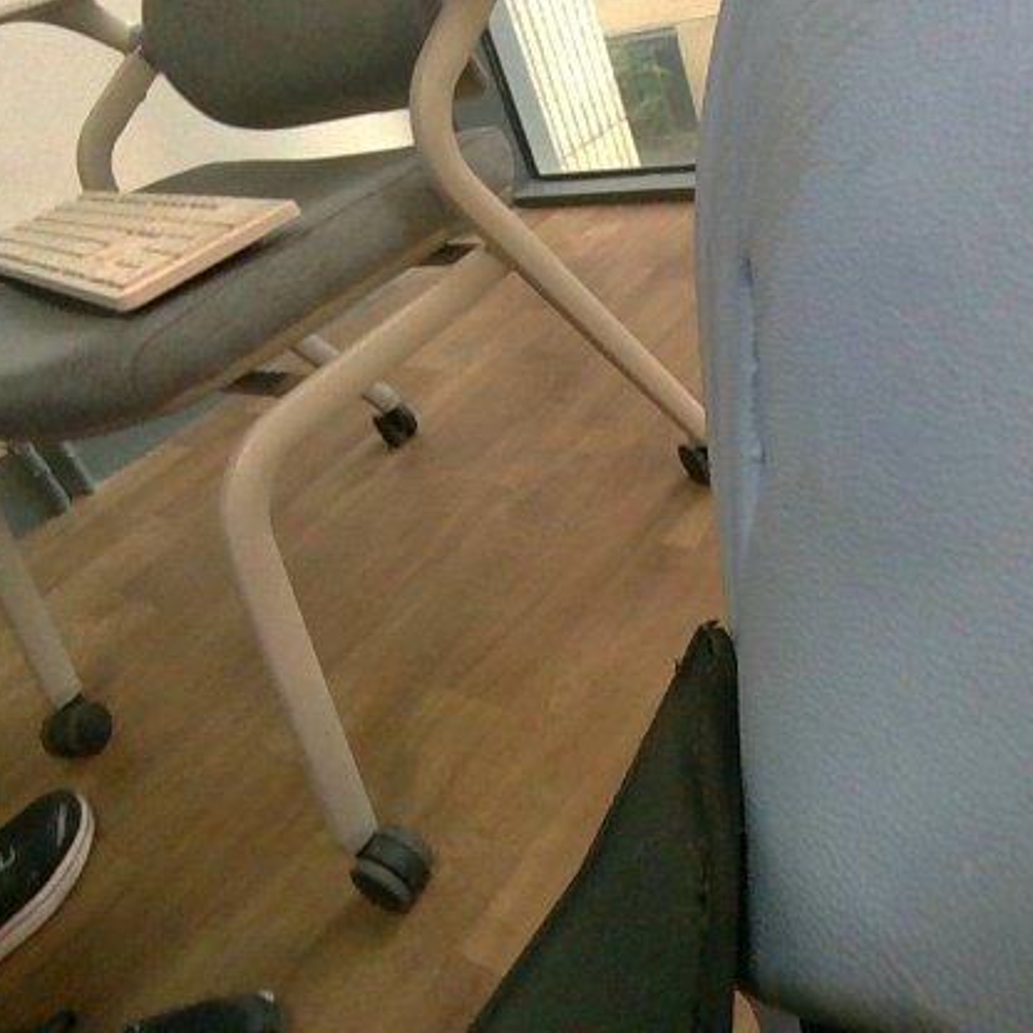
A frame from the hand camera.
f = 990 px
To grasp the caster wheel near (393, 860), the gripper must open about 5.0 centimetres.
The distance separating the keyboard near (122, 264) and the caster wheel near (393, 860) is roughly 45.5 centimetres.
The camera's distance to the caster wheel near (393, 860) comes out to 70.3 centimetres.
